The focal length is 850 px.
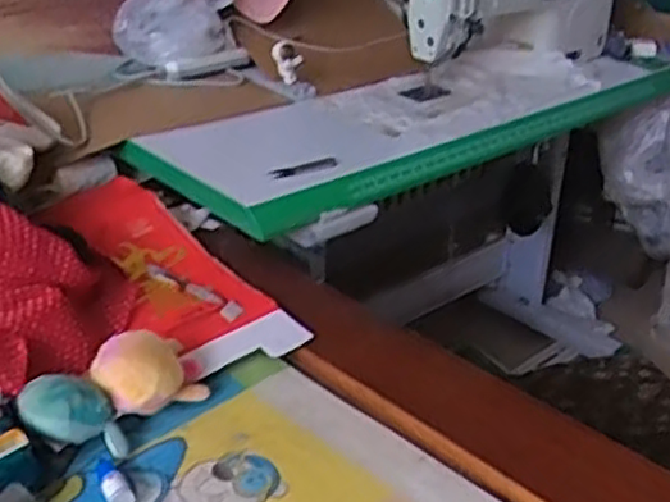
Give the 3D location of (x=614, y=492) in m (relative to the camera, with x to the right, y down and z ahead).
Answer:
(0.243, 0.211, 0.729)

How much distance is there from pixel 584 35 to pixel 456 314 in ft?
2.326

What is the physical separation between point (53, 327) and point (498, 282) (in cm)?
131.6

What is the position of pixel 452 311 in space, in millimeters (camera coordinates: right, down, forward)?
(278, 144, 1998)

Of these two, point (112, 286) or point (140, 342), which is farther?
point (112, 286)

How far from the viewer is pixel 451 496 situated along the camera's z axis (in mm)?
757

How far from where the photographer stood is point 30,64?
1.310m

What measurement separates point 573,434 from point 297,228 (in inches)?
17.72

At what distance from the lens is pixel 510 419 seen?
796mm

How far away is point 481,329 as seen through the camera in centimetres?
198.9

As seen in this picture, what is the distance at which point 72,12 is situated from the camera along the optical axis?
134.2 centimetres

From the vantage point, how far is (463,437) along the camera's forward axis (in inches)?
30.83

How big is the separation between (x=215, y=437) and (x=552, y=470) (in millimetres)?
320

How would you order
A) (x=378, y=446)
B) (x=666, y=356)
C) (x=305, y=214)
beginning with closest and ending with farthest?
1. (x=378, y=446)
2. (x=305, y=214)
3. (x=666, y=356)

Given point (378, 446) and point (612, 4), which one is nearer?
point (378, 446)

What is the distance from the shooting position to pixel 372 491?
760 mm

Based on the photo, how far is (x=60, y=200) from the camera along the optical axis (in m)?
1.176

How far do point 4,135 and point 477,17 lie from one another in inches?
29.28

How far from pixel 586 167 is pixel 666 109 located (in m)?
0.498

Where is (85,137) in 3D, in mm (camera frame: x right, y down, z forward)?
(-335, -152, 1175)

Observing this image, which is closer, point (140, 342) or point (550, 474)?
point (550, 474)

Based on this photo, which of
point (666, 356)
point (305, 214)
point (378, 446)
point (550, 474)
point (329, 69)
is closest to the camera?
point (550, 474)

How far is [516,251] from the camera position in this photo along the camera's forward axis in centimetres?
196.0
